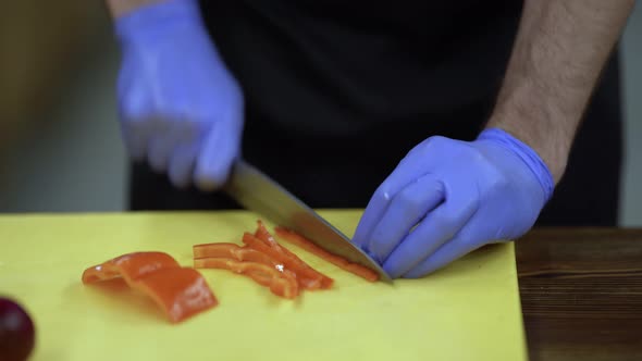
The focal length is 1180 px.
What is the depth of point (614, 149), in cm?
110.8
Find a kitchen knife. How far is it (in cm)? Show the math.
Position in the image: (293, 214)
Edges: (232, 173), (391, 279)
Size in pixels = √((391 − 232)² + (279 − 173)²) = 191 px
Physical size ≈ 15.3 cm
Depth = focal length × physical size / size in pixels = 1180 × 15.3 / 191 = 94.5 cm
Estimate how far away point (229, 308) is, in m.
0.864
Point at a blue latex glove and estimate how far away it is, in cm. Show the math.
Position in the image: (453, 202)
Edges: (357, 244), (542, 161)
Size in pixels = √((542 − 357)² + (244 − 161)²) = 203 px
Physical size ≈ 15.2 cm
Depth = focal length × physical size / size in pixels = 1180 × 15.2 / 203 = 88.4 cm
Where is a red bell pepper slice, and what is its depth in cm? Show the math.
Position in the image: (158, 282)
Edges: (88, 268), (218, 302)
Size in pixels = √((218 − 88)² + (302 − 268)²) = 134 px
Physical size ≈ 9.8 cm
Depth = focal length × physical size / size in pixels = 1180 × 9.8 / 134 = 86.3 cm
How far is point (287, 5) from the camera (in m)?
1.074
